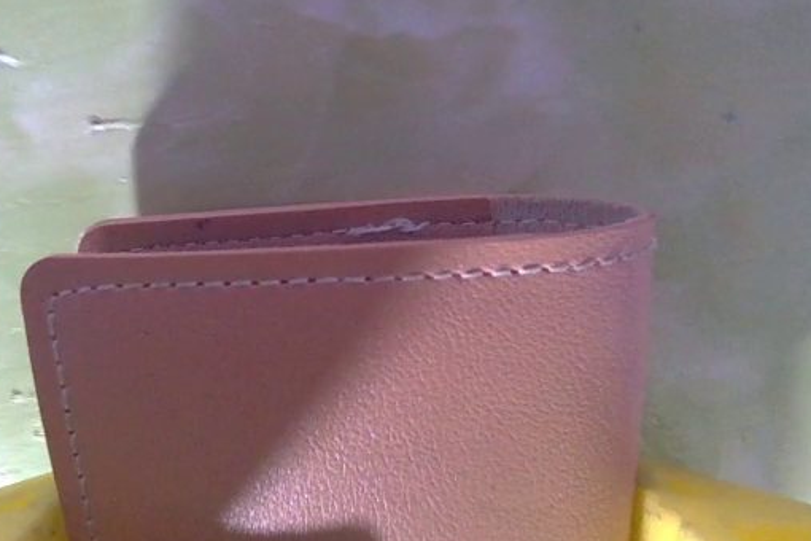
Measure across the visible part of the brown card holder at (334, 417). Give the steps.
Physical size ~ 6.5 cm
Edges: (42, 415), (640, 415)
Size in the image = 640 - 42 = 598 px
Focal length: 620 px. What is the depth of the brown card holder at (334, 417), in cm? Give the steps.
Distance = focal length * physical size / size in the image = 620 * 6.5 / 598 = 6.7 cm
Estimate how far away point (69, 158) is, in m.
0.089
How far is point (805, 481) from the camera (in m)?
0.102
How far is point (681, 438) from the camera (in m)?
0.100
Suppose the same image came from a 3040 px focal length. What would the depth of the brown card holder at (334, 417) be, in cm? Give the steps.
Distance = focal length * physical size / size in the image = 3040 * 6.5 / 598 = 33.0 cm
